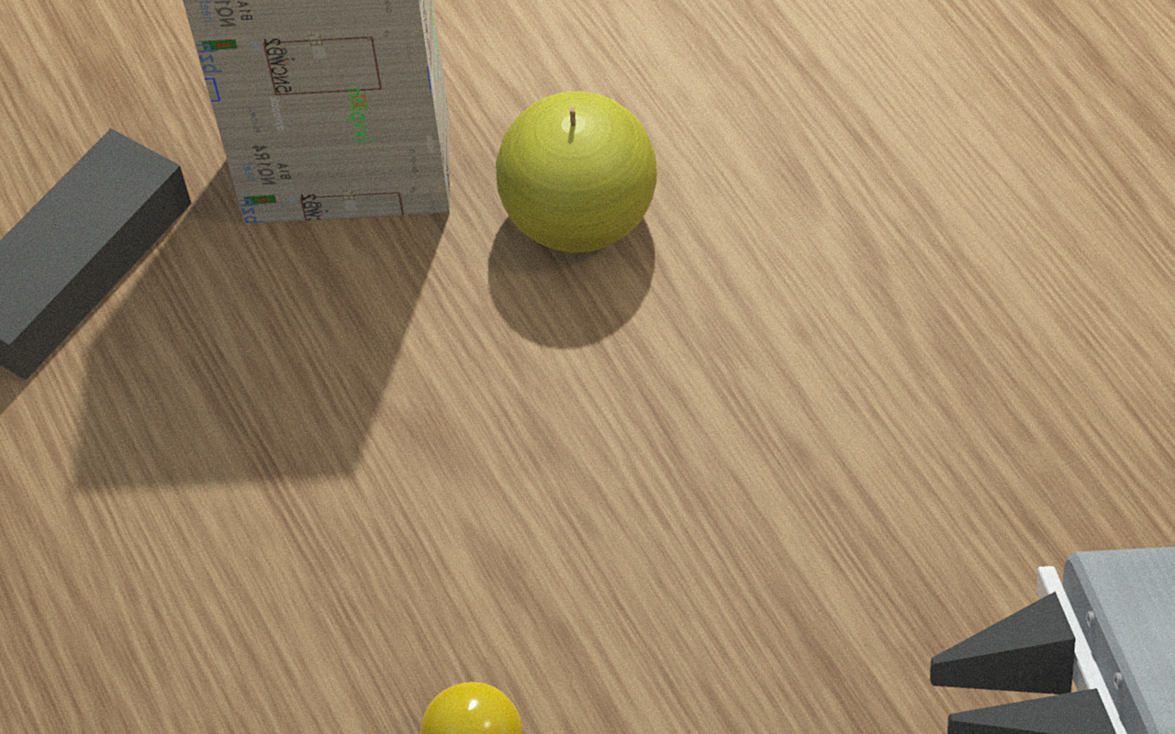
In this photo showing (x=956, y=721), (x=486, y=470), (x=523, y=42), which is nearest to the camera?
(x=956, y=721)

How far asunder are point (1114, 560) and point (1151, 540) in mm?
195

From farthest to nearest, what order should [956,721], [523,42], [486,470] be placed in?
1. [523,42]
2. [486,470]
3. [956,721]

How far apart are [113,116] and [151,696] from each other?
0.312m

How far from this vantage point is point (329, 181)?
0.996 m

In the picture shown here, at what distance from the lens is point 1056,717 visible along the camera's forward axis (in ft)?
2.204

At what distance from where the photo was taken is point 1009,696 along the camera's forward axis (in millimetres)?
875

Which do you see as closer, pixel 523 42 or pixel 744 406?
pixel 744 406

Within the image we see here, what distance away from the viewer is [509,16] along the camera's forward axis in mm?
1086

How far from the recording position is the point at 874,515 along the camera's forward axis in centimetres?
92.3

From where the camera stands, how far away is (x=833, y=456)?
94.0 centimetres

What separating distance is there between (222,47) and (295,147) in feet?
0.234

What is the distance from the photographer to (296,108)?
3.126 ft

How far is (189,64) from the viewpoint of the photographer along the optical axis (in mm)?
1077

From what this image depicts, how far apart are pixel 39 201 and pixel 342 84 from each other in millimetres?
162

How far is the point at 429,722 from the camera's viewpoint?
2.767 ft

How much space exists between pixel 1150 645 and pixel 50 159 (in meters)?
0.596

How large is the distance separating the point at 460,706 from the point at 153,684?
0.139 meters

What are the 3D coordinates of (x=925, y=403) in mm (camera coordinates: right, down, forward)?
(148, 16, 953)

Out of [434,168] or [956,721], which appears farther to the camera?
[434,168]

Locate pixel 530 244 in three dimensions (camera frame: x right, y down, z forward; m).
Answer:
(-0.026, -0.057, 1.008)

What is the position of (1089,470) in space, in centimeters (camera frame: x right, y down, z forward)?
(21.4, 4.4, 93.2)
